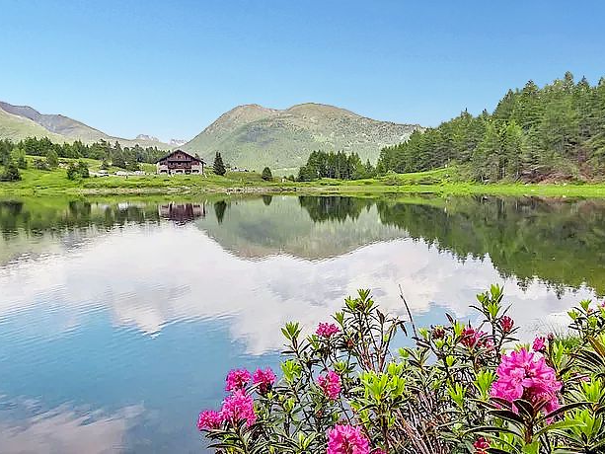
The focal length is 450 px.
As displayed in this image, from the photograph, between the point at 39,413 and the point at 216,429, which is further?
the point at 39,413

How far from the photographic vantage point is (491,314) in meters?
4.88

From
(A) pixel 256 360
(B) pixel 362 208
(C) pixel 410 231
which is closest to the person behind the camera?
(A) pixel 256 360

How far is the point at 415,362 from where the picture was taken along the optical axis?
14.8ft

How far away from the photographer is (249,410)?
4.05 metres

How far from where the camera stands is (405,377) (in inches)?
163

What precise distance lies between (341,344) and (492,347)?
1.77 m

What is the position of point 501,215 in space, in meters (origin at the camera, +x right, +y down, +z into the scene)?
(18.97, -1.08, 43.04)

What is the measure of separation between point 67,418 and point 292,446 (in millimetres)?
6437

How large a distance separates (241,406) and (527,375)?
268cm

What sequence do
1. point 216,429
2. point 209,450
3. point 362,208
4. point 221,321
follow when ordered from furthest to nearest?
point 362,208 → point 221,321 → point 209,450 → point 216,429

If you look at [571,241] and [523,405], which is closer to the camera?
[523,405]

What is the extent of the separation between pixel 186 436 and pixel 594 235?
2937 cm

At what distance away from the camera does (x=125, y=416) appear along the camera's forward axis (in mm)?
8544

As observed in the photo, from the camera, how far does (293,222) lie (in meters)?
43.8

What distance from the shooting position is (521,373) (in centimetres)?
209

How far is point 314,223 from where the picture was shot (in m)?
42.3

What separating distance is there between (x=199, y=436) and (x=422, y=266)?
15.5m

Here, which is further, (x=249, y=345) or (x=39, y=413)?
(x=249, y=345)

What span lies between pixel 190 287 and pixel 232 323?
17.7ft

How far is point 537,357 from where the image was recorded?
8.22 feet

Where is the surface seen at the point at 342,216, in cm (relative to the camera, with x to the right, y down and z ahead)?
(430, -110, 4805)

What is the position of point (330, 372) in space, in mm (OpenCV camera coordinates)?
(300, 1594, 4925)
